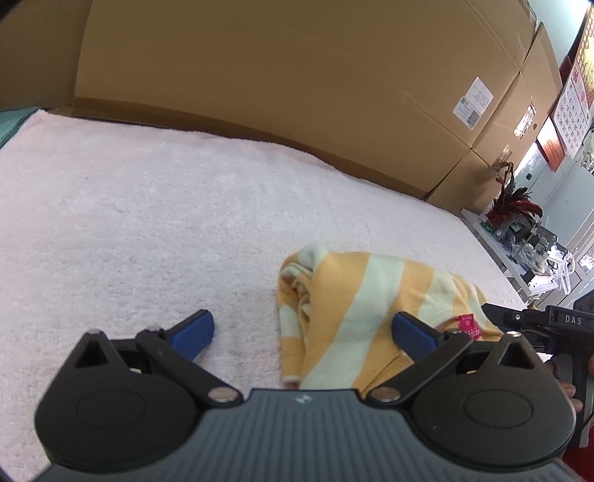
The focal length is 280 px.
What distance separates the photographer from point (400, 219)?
391 millimetres

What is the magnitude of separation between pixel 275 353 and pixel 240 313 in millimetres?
33

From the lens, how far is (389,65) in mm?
316

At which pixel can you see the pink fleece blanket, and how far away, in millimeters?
(149,208), 192 millimeters

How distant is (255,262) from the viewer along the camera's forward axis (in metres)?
0.20

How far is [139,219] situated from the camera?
0.590 ft

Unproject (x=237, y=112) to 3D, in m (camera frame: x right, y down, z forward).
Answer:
(-0.089, -0.175, 0.326)

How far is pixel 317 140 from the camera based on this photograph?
394 mm

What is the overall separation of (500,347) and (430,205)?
514mm

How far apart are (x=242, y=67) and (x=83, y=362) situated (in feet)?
1.10

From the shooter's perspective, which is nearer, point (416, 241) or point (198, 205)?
point (198, 205)

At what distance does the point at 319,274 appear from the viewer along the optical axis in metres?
0.14

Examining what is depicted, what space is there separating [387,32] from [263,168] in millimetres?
254

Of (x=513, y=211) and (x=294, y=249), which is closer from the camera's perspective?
(x=294, y=249)

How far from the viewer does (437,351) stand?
3.06 inches

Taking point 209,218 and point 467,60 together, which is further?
point 467,60

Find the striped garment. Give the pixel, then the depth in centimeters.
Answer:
(353, 308), 13.6 centimeters

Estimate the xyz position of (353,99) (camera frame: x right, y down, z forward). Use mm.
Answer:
(68, -209, 351)

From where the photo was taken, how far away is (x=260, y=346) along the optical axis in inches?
6.02
